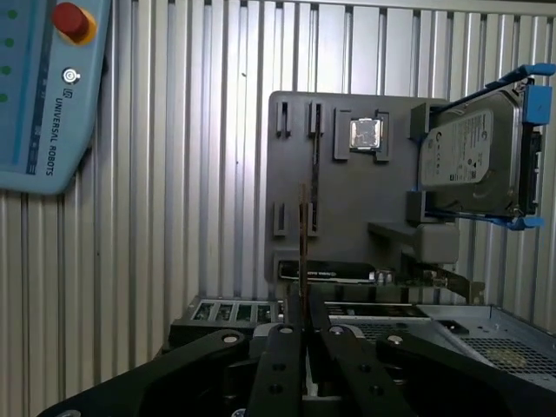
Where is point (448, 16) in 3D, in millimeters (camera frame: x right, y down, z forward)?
(198, -228, 394)

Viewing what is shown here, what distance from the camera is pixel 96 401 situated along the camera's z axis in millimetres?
76

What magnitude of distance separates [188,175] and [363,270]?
0.705ft

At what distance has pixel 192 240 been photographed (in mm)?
390

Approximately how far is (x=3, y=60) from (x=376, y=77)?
39.2cm

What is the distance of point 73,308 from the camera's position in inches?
15.28

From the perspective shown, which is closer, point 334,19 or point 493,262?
point 334,19

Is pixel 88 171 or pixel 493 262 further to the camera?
pixel 493 262

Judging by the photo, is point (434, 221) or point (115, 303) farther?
point (115, 303)

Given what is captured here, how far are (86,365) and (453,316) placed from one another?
42.9 cm

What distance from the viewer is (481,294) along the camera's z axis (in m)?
0.279

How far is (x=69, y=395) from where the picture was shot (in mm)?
392

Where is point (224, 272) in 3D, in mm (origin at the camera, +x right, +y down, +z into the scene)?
(-62, 68, 393)

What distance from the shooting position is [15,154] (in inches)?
13.64

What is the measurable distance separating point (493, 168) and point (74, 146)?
386 millimetres

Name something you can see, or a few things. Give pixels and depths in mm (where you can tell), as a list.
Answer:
- ram (301,234)
- blue pendant (43,95): 347 mm
- hard drive (469,156): 293 mm

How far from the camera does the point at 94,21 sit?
13.38 inches

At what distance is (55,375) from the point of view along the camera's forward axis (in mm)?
392
